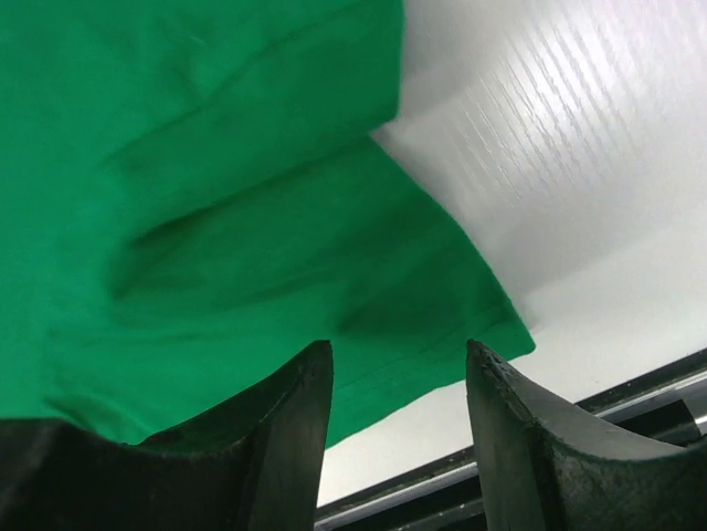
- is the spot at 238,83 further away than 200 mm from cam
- no
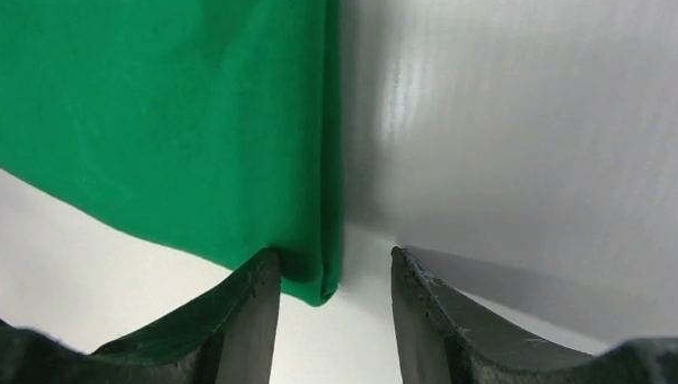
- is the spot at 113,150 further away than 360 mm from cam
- no
